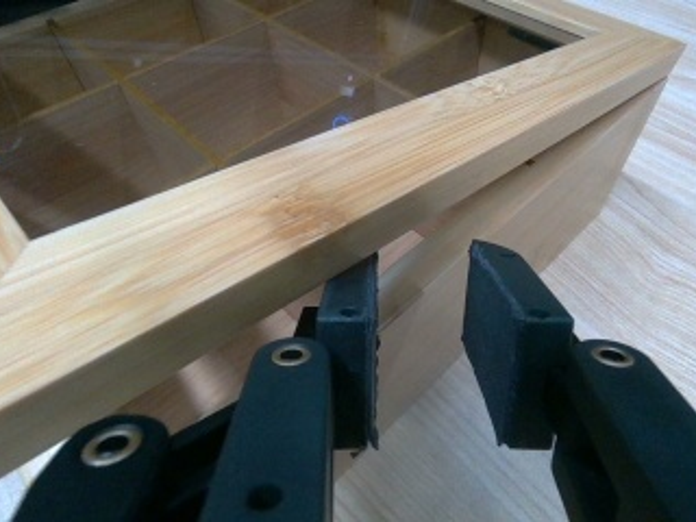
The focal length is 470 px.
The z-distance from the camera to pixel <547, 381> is 7 centimeters.
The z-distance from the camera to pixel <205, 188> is 8 centimeters.
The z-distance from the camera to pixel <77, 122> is 18 centimeters.
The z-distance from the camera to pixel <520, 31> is 20 centimeters.
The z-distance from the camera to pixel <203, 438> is 6 centimeters.
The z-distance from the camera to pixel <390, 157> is 9 centimeters.
